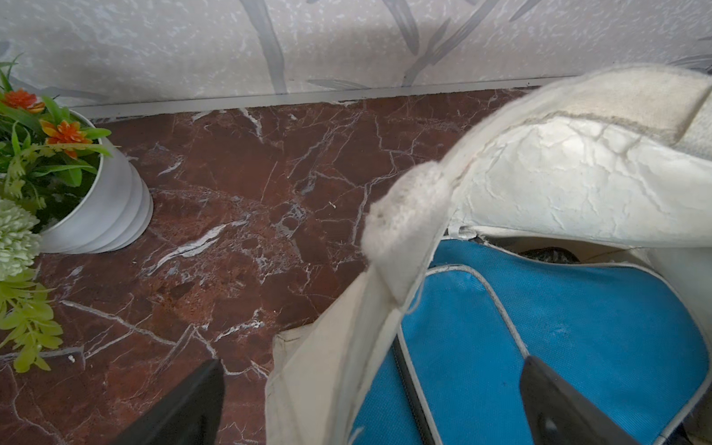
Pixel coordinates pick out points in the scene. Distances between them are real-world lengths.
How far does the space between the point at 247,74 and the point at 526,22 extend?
40.8 cm

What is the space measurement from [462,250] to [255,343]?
0.256m

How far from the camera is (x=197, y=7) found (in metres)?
0.337

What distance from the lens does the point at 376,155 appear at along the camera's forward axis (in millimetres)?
427

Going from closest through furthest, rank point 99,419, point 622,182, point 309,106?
point 622,182 → point 99,419 → point 309,106

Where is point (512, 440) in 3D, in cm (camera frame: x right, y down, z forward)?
(8.8, 11.4, 17.0)

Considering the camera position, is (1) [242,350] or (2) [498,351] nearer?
(2) [498,351]

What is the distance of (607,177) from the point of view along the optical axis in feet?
0.529

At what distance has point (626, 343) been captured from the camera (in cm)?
20.5

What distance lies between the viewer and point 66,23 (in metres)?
0.337

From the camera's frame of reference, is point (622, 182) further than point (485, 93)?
No

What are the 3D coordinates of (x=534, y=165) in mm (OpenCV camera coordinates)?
(106, -32, 171)

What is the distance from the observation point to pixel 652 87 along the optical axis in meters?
0.127

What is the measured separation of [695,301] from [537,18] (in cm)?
37.1

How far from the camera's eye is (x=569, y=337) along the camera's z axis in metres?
0.205

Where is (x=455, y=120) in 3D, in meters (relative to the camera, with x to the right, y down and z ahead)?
(0.155, -0.148, 0.448)

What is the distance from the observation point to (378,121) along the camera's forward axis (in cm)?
44.3

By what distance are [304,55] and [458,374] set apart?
1.328 ft

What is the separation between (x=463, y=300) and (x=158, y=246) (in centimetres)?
36.1

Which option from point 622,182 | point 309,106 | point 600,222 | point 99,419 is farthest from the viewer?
point 309,106

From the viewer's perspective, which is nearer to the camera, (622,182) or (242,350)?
(622,182)

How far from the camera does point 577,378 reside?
0.635ft

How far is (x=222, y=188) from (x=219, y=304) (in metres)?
0.140
